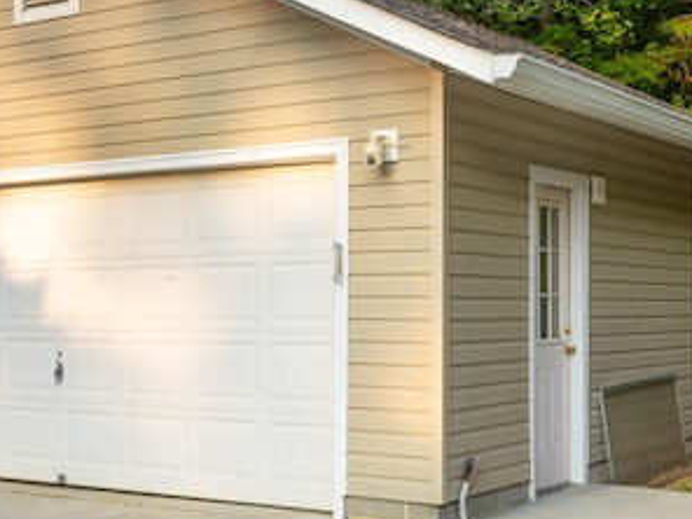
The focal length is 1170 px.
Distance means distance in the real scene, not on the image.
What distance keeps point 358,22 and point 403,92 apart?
0.50 m

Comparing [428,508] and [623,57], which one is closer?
[428,508]

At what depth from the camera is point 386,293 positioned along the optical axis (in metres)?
6.47

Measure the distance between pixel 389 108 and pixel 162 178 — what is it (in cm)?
169

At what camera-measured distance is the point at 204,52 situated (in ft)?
23.2

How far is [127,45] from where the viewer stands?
7.38 meters

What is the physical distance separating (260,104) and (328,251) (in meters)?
0.97

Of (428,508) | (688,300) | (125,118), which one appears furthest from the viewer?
(688,300)

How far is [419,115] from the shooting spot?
636cm

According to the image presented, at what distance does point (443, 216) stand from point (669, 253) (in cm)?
342

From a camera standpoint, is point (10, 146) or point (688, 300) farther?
point (688, 300)

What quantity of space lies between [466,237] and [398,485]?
1.40m

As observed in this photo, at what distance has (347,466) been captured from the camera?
6543mm

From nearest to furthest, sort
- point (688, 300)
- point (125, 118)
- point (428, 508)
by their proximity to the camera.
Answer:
1. point (428, 508)
2. point (125, 118)
3. point (688, 300)

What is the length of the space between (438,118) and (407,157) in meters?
0.27

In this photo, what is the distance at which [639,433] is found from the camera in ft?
28.0

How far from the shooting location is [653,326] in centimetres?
885

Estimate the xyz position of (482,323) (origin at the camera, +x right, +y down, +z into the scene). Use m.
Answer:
(0.76, 0.36, 6.70)

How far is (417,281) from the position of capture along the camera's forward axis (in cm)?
637

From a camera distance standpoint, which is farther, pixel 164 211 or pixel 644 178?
pixel 644 178

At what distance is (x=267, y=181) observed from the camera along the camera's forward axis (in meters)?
6.96

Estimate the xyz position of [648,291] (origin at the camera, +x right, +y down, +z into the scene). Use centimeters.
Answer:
(219, 23, 875)

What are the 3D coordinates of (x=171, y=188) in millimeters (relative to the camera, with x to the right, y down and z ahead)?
(-1097, -449, 7326)
